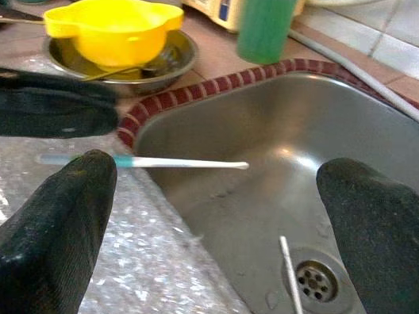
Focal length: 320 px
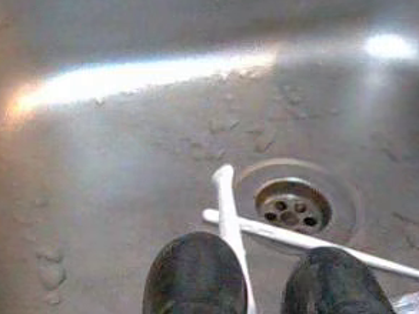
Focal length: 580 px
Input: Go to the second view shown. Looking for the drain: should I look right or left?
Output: right
